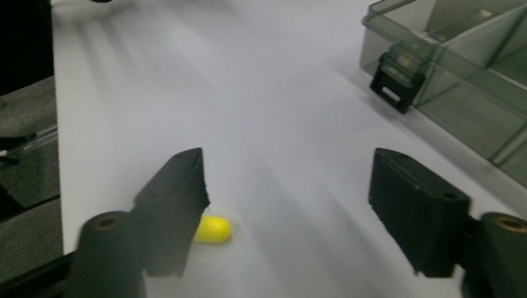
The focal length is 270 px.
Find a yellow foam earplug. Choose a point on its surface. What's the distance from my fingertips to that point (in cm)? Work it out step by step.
Where the fingertips would meet: pixel (284, 164), depth ~ 11.2 cm
Yellow foam earplug: pixel (213, 232), depth ~ 11.8 cm
Ahead = object depth - fingertip depth = 11.8 - 11.2 = 0.6 cm
Right of the fingertips ~ -3.1 cm
Down from the fingertips ~ 3.0 cm
Distance = sqrt(ahead**2 + right**2 + down**2) = sqrt(0.6**2 + (-3.1)**2 + 3.0**2) = 4.4 cm
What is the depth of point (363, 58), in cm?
17.4
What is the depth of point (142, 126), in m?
0.173
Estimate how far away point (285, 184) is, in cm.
13.7
